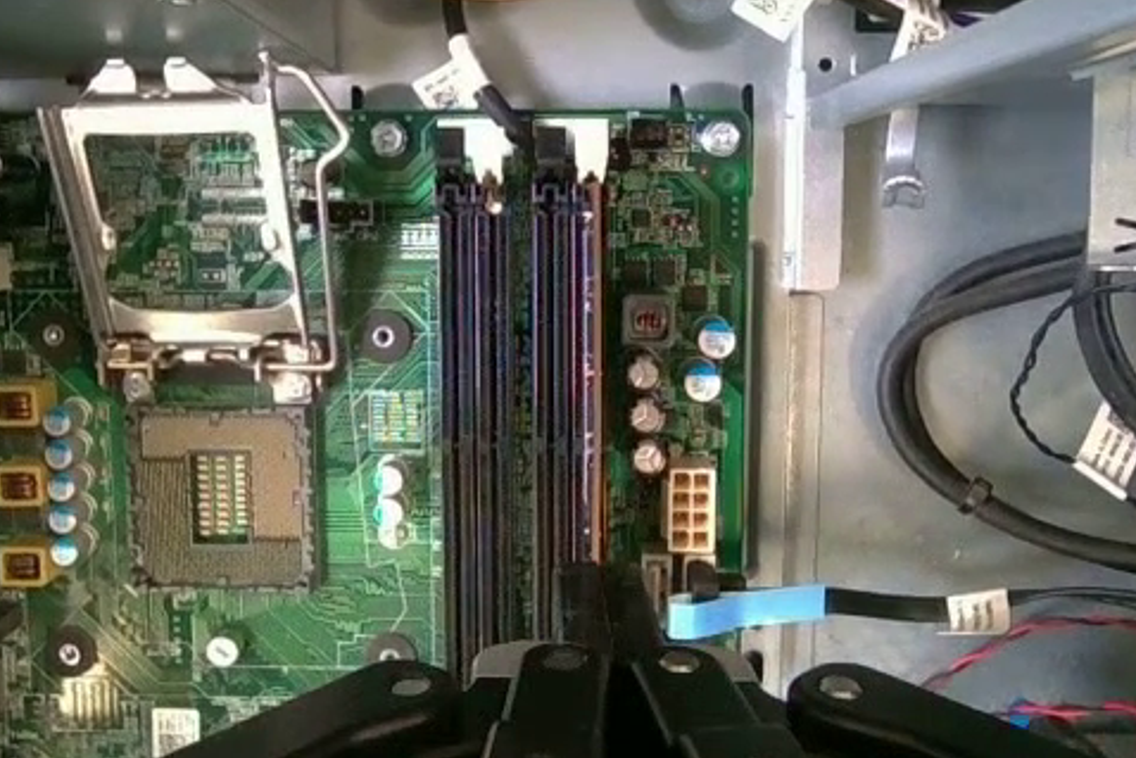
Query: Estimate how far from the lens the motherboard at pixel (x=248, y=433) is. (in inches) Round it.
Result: 8 in
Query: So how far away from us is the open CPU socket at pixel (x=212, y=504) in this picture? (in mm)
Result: 213 mm
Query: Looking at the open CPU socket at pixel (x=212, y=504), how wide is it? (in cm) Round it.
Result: 4 cm
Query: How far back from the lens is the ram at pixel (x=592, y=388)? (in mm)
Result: 193 mm
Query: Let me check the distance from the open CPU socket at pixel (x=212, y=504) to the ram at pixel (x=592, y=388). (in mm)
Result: 92 mm
